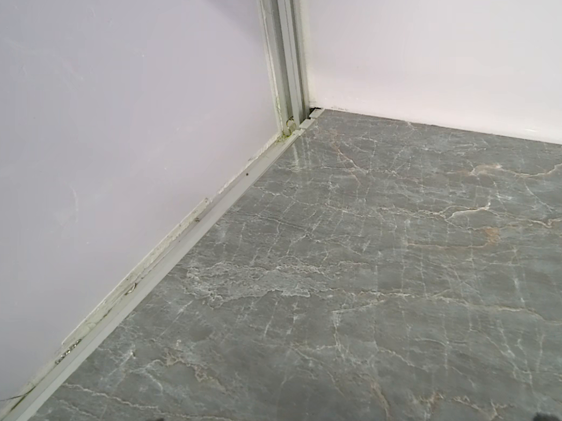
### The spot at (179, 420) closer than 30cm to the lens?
yes

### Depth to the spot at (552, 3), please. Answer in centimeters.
31.3cm

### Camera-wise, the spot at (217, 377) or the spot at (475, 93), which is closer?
the spot at (217, 377)

